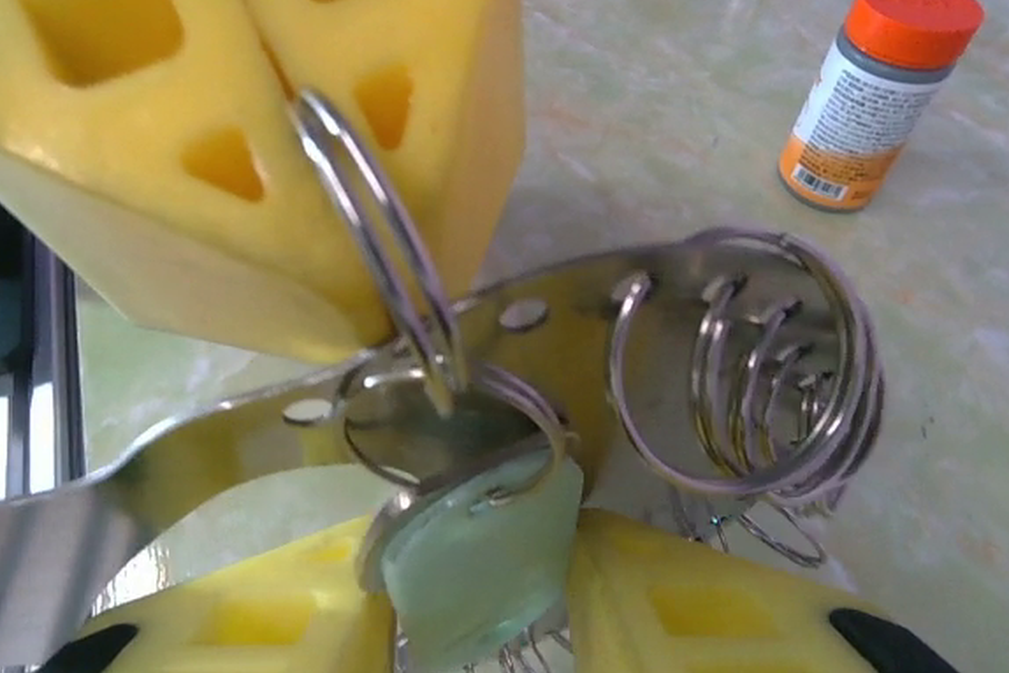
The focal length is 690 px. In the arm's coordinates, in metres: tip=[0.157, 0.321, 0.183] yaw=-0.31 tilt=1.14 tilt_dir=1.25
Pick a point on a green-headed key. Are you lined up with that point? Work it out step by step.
Green-headed key: pixel (482, 549)
Going straight down, the gripper lands at: (481, 545)
Offset right in the image ~ 0.000 m
Offset up in the image ~ -0.005 m
Image right, in the arm's axes = (cos(yaw), sin(yaw)) = (cos(-0.31), sin(-0.31)) = (0.952, -0.305)
Image up, in the arm's axes = (-sin(yaw), cos(yaw)) = (0.305, 0.952)
Move = offset right * image right + offset up * image up = 0.000 * (0.952, -0.305) + (-0.005) * (0.305, 0.952) = (-0.002, -0.005) m
Target = tip + move = (0.157, 0.321) + (-0.002, -0.005) = (0.155, 0.316) m
Length of the move = sqrt((-0.002)**2 + (-0.005)**2) = 0.005 m
Lined up (within 0.02 m)? 0.005 < 0.02, so yes
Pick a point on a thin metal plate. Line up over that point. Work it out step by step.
Thin metal plate: pixel (579, 294)
Going straight down, the gripper lands at: (481, 545)
Offset right in the image ~ 0.010 m
Offset up in the image ~ 0.012 m
Image right, in the arm's axes = (cos(yaw), sin(yaw)) = (cos(-0.31), sin(-0.31)) = (0.952, -0.305)
Image up, in the arm's axes = (-sin(yaw), cos(yaw)) = (0.305, 0.952)
Move = offset right * image right + offset up * image up = 0.010 * (0.952, -0.305) + 0.012 * (0.305, 0.952) = (0.013, 0.008) m
Target = tip + move = (0.157, 0.321) + (0.013, 0.008) = (0.170, 0.329) m
Length of the move = sqrt(0.013**2 + 0.008**2) = 0.015 m
Lined up already (within 0.02 m)? 0.015 < 0.02, so yes
